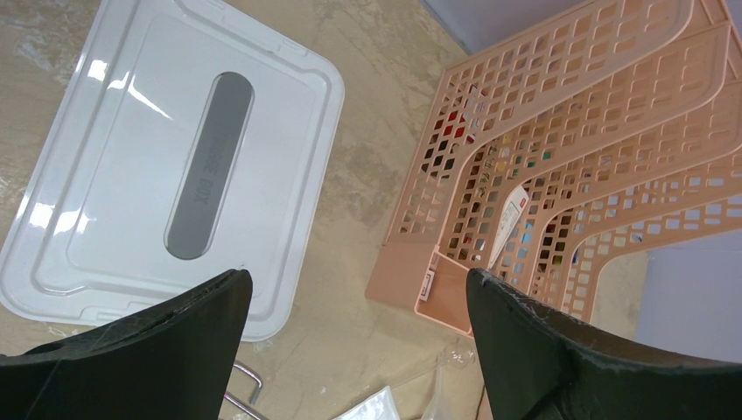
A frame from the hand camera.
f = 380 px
- how far till the fingertips are even with the white lid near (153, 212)
Answer in a sentence.
- Measured along the approach axis, the fingertips are short of the white lid by 122 mm.
- What distance is the peach organizer near (655, 43) from the robot's fingertips? Answer in a sentence.
- Distance from the claw tips to the peach organizer near (655, 43) is estimated at 290 mm.
- What is the lateral distance, with direction, from the gripper tips to the white lid? Answer in a sentence.
- The horizontal offset in the image from the tool tip to the white lid is 171 mm to the left.
